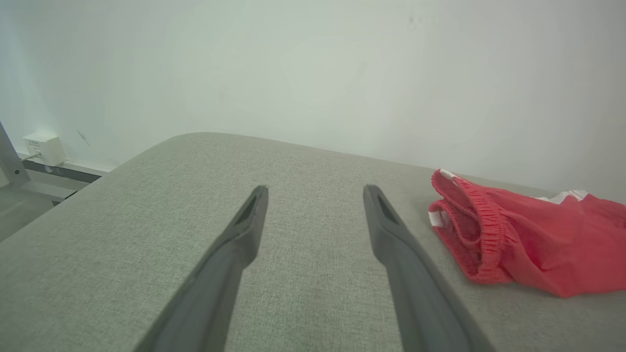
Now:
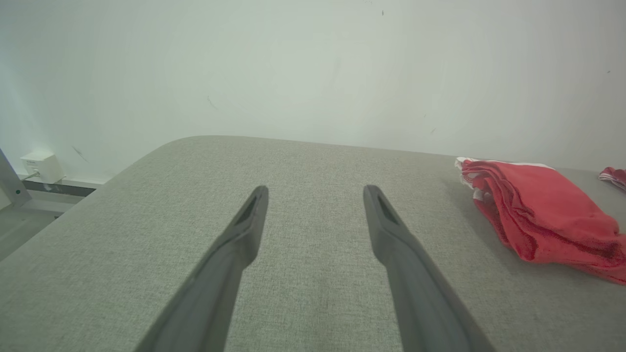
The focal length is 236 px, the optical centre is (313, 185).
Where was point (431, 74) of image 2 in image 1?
[456, 87]
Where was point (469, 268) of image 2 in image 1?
[498, 316]
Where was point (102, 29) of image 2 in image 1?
[117, 12]
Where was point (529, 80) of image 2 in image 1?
[558, 103]
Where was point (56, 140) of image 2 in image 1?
[61, 122]
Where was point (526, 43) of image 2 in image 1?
[559, 64]
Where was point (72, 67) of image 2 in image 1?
[82, 49]
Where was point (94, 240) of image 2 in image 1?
[81, 245]
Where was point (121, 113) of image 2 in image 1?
[128, 101]
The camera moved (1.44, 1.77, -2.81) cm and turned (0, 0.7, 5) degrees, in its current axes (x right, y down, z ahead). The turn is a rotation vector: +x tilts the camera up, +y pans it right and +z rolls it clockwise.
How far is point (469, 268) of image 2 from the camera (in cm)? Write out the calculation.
Match in image 1: (498, 316)
Lens distortion: too large to triangulate
Depth by eye: about 22.4 cm
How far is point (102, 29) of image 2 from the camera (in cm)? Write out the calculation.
Match in image 1: (117, 12)
Lens distortion: too large to triangulate
Depth by eye: about 54.2 cm
